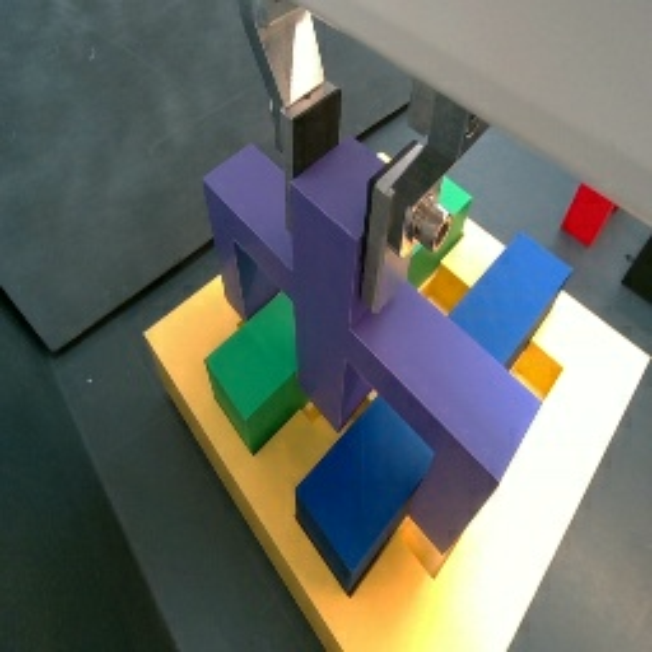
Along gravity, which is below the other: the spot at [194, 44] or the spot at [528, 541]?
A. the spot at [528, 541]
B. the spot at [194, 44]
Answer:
A
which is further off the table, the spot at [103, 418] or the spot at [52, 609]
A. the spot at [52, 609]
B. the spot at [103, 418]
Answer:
A
